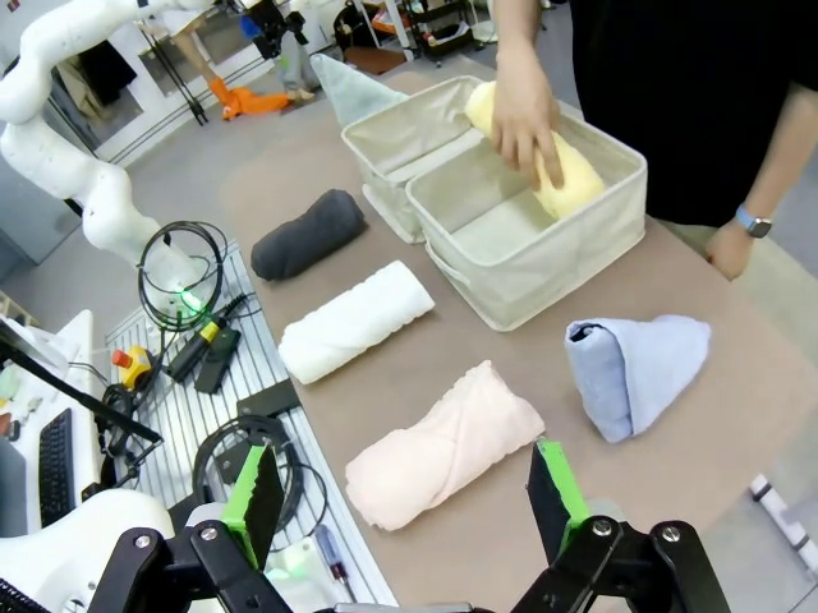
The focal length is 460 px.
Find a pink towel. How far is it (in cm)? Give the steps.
Position in the image: (447, 441)
Opposite edges: (360, 513), (515, 394)
Size in pixels = √((515 - 360)² + (513 - 394)²) = 195 px
True size ≈ 21.1 cm
Depth = focal length · true size / size in pixels = 460 · 21.1 / 195 = 49.8 cm
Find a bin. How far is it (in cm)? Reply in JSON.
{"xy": [537, 256], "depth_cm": 52.4}
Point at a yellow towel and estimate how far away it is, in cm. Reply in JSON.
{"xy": [569, 185], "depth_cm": 56.5}
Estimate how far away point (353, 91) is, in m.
0.922
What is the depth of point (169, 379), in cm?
95.9
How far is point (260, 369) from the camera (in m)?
0.902
